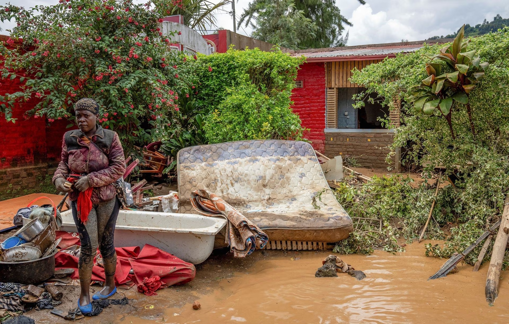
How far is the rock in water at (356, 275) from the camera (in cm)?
448.0
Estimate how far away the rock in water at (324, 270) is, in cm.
448.0
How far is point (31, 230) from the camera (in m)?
4.03
